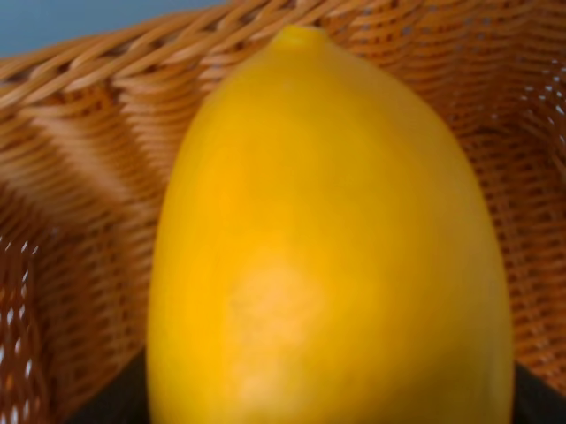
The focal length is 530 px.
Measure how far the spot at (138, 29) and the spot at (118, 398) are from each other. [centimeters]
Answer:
approx 10.4 centimeters
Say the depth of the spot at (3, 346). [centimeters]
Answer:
19.7 centimeters from the camera.
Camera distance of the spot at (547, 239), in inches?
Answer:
Maybe 8.9 inches.
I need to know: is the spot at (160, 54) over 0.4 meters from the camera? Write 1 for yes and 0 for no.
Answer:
0
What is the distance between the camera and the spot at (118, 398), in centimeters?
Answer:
It's 10.4 centimeters away.
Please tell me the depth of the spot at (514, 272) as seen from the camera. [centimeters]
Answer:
Its depth is about 22.2 centimeters.
